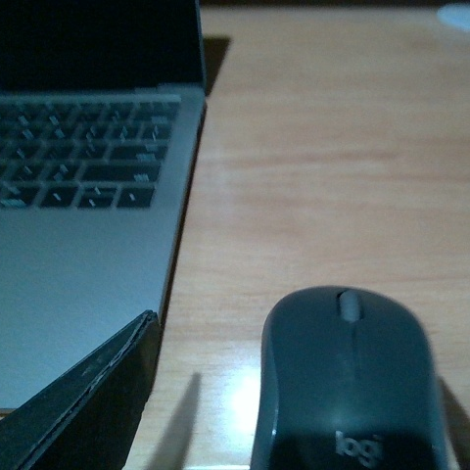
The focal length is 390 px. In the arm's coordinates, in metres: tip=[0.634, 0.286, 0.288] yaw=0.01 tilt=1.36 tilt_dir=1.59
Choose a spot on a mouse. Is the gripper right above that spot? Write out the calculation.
Mouse: pixel (349, 382)
Going straight down, the gripper lands at: (310, 359)
Error right in the image ≈ 0.010 m
Error up in the image ≈ -0.007 m
Image right, in the arm's axes = (cos(yaw), sin(yaw)) = (cos(0.01), sin(0.01)) = (1.000, 0.010)
Image up, in the arm's axes = (-sin(yaw), cos(yaw)) = (-0.010, 1.000)
Move = error right · image right + error up · image up = 0.010 · (1.000, 0.010) + (-0.007) · (-0.010, 1.000) = (0.010, -0.007) m
Target = tip + move = (0.634, 0.286) + (0.010, -0.007) = (0.644, 0.279) m
Length of the move = √(0.010² + (-0.007)²) = 0.012 m
Lined up (within 0.02 m)? 0.012 < 0.02, so yes
